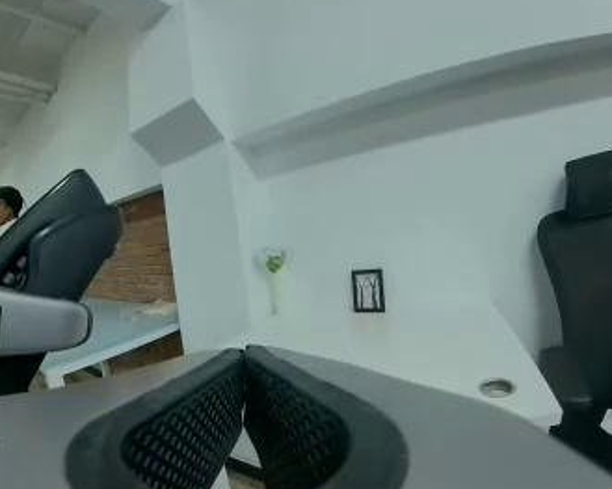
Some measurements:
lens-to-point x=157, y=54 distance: 89.4 centimetres
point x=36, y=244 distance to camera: 10.8 centimetres
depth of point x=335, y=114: 94.3 centimetres
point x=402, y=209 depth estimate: 95.3 centimetres
